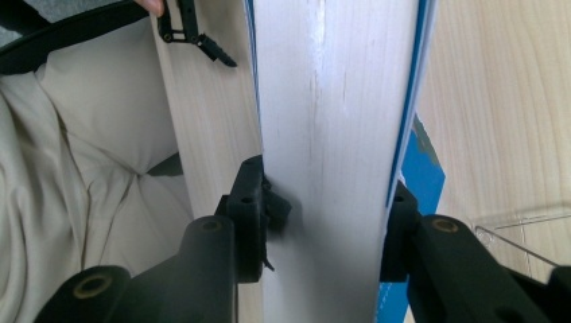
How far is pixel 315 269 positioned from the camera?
0.290ft

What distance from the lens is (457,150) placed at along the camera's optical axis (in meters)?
0.290

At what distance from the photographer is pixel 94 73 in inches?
15.21

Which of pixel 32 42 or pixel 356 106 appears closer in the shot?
pixel 356 106

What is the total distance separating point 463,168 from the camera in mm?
291

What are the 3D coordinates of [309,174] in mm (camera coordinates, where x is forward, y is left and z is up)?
(81, -7, -3)

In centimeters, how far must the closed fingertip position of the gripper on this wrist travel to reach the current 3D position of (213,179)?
21.8

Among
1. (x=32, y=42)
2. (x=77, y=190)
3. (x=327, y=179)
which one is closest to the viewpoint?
(x=327, y=179)

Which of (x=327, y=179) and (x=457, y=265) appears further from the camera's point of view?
(x=327, y=179)

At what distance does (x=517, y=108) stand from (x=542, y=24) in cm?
8.1

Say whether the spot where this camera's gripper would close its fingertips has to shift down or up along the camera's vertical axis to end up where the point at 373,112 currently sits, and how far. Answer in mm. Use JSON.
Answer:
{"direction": "up", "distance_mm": 20}

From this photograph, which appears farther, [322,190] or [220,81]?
[220,81]

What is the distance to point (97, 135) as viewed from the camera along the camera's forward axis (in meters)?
0.390

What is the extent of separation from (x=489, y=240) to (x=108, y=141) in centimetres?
47.1

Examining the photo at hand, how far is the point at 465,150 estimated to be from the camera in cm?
29.0

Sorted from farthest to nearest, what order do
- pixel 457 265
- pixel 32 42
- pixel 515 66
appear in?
pixel 32 42 > pixel 515 66 > pixel 457 265

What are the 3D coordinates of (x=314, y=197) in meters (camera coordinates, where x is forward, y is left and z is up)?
(0.082, -0.008, -0.010)

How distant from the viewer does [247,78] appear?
304mm

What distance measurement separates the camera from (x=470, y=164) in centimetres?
29.0

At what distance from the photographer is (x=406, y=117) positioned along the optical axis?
70mm

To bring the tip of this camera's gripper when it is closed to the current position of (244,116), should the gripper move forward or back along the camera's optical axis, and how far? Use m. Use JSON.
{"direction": "forward", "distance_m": 0.194}

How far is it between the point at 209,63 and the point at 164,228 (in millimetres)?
226

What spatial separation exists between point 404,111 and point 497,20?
0.303 m

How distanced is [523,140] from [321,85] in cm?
31.0

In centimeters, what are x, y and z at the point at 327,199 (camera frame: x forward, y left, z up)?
(8.1, -1.2, -1.0)

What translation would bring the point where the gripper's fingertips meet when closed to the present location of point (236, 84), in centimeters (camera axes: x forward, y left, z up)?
(19.3, 5.9, 9.0)

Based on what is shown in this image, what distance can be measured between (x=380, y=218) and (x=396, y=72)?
0.038m
